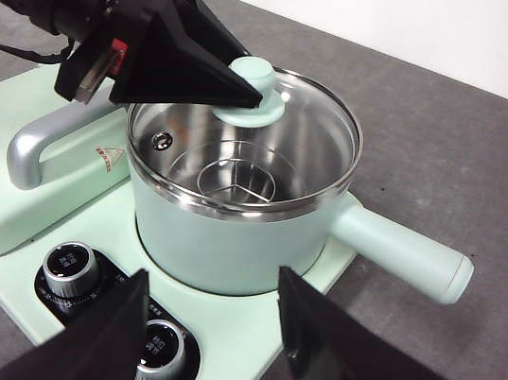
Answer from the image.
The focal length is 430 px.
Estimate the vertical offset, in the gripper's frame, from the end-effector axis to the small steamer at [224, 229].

You'd move 0.042 m down.

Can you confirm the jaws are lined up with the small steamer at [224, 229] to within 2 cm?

no

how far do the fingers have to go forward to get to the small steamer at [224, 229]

About 0.113 m, forward only.

